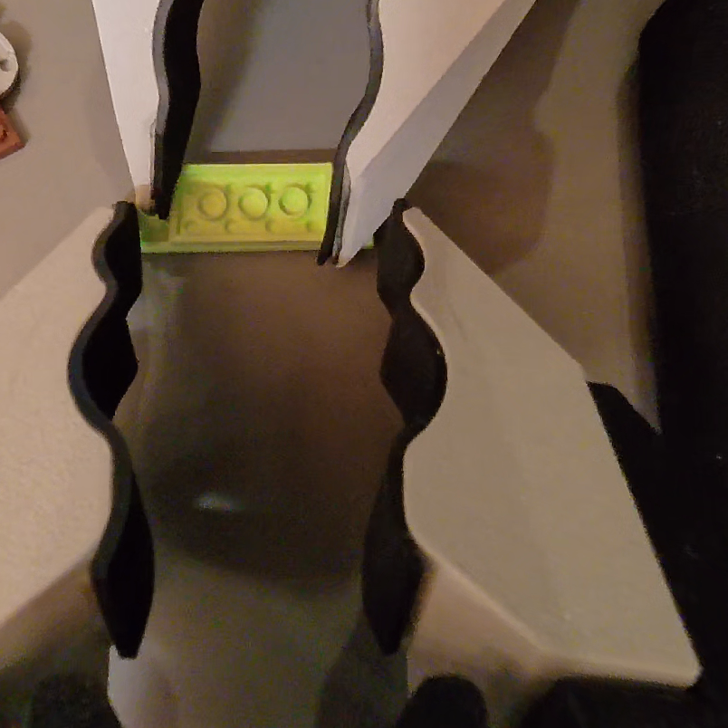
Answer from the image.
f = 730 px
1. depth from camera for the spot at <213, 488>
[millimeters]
approximately 141 millimeters
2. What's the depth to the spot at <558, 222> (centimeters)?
approximately 15.7 centimeters
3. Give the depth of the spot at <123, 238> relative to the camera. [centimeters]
approximately 11.9 centimeters
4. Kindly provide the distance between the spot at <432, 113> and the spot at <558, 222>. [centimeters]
approximately 5.1 centimeters
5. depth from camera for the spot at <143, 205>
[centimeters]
approximately 13.3 centimeters
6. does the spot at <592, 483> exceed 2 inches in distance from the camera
yes
